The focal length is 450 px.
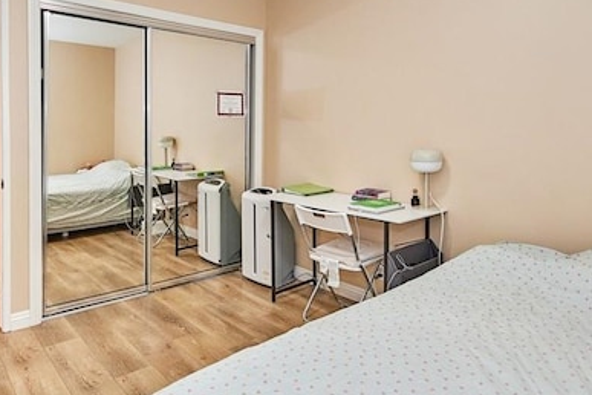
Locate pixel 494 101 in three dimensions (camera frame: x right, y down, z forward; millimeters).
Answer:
(1116, -544, 2494)

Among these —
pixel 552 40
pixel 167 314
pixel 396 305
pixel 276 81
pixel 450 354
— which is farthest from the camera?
pixel 276 81

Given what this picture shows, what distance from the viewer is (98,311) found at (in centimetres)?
313

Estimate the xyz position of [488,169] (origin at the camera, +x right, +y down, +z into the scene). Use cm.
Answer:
(110, -17, 256)

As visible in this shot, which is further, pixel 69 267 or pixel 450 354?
pixel 69 267

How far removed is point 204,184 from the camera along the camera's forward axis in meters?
3.84

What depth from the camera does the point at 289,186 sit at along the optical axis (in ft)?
12.3

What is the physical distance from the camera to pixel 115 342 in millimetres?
2730

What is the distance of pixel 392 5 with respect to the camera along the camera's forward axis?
291cm

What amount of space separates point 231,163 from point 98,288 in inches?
57.4

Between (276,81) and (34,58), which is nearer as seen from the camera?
(34,58)

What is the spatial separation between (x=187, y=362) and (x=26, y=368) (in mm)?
832

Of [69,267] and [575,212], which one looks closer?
[575,212]

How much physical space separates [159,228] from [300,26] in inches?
79.3

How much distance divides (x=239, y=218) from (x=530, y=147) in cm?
243

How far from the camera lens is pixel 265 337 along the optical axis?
2.84m

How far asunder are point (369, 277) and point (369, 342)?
1627 mm

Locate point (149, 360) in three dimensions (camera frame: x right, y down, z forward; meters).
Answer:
(-0.82, 0.89, 2.54)

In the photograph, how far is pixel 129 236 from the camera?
349 cm

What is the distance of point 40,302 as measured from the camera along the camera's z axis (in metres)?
2.92

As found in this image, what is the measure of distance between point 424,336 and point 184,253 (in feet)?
8.94

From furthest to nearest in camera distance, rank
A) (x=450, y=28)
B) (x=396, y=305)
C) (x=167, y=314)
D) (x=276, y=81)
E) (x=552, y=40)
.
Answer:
(x=276, y=81) > (x=167, y=314) > (x=450, y=28) > (x=552, y=40) > (x=396, y=305)

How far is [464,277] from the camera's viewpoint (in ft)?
6.89
